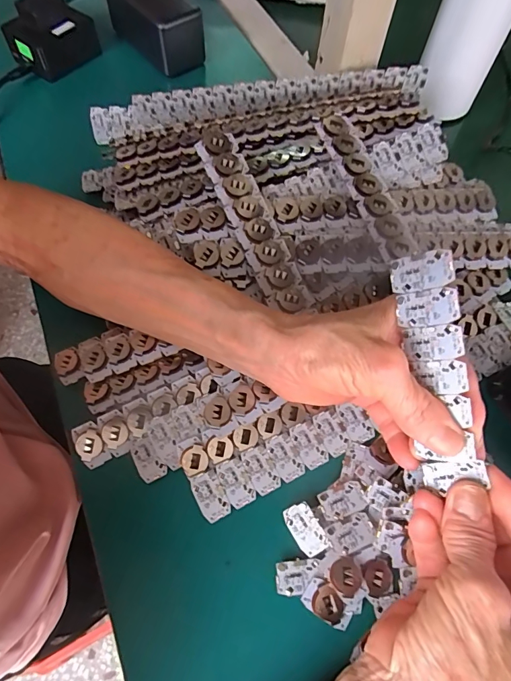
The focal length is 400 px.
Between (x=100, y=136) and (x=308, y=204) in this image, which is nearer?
(x=308, y=204)

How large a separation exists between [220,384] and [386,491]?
0.411ft

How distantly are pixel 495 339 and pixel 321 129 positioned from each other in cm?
20.4

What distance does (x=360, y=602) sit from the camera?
0.221 metres

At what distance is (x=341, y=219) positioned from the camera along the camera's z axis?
1.026ft

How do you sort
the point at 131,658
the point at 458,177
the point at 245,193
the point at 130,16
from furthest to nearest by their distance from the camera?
the point at 130,16 → the point at 458,177 → the point at 245,193 → the point at 131,658

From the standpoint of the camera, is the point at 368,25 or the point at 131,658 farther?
the point at 368,25

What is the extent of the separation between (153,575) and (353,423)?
16.1 centimetres

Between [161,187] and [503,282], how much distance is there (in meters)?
0.277

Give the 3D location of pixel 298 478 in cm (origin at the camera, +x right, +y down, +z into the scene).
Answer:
(2.8, 9.1, 25.7)

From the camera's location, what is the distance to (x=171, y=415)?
26.3 cm

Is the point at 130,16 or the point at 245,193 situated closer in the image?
the point at 245,193

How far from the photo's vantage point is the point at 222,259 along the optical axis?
289 mm

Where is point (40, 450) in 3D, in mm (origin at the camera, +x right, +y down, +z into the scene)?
(-217, 111, 380)

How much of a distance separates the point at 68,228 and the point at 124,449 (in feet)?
0.494

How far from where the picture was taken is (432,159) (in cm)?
33.9

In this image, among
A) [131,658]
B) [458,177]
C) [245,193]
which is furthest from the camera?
[458,177]

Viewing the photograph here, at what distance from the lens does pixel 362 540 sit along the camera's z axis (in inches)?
9.13

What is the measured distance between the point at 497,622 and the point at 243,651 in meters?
0.132

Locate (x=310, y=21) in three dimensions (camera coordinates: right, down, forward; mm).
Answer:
(65, -389, 543)

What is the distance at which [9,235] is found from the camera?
268 mm

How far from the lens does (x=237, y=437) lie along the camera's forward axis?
26.0 cm

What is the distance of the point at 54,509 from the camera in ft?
1.175
